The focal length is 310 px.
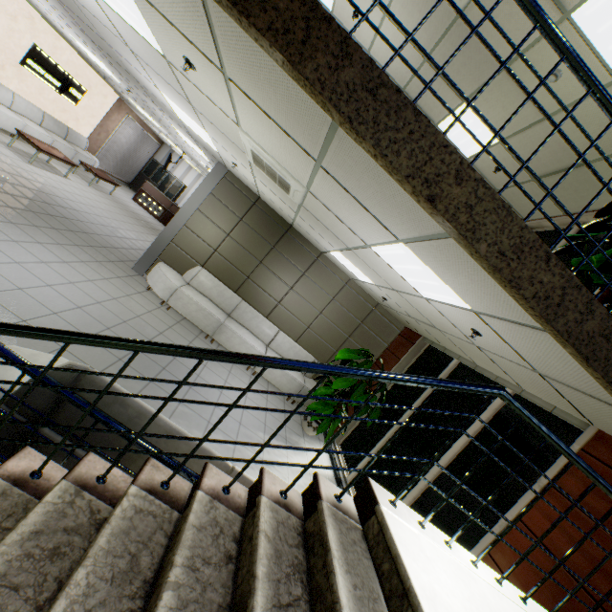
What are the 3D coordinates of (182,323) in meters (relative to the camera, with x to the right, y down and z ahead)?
(-2.73, 0.39, 6.73)

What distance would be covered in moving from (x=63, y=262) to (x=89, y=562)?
5.55 metres

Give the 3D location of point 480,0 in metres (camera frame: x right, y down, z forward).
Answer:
(2.32, -4.06, 4.06)

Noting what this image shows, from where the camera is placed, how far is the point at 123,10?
2914mm

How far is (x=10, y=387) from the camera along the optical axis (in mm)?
1859

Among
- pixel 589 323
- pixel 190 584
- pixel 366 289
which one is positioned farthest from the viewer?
pixel 366 289

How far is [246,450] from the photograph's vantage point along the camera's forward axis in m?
4.51

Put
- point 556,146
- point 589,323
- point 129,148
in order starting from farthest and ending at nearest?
point 129,148 → point 556,146 → point 589,323

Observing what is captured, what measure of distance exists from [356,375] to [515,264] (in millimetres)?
1118

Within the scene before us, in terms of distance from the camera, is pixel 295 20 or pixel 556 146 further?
pixel 556 146

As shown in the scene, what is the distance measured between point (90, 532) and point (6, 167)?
9.06 m

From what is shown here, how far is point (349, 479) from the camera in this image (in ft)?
20.0

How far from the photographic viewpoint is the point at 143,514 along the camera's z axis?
1517mm

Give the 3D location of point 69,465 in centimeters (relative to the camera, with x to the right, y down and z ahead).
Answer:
(-159, 107, 205)

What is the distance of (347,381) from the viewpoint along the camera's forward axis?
5.91 metres

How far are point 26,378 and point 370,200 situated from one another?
113 inches

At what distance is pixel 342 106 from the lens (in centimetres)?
154

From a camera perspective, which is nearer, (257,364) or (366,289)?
(257,364)

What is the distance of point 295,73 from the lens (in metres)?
1.53

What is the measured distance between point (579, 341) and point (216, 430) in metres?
4.20

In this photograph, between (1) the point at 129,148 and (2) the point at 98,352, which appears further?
(1) the point at 129,148

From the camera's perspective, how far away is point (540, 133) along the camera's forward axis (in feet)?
16.4

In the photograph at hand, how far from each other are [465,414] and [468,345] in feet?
9.79
